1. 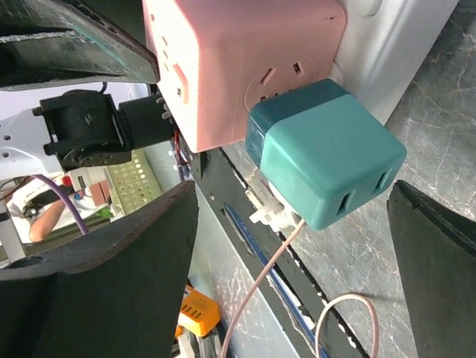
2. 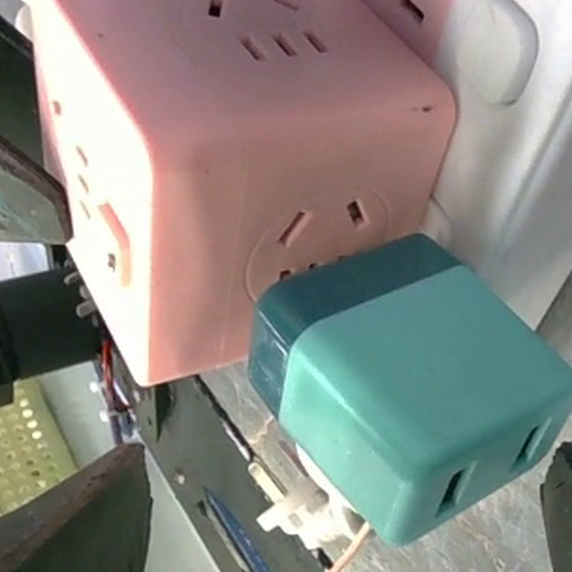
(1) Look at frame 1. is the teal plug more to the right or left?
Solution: right
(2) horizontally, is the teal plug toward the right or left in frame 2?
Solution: right
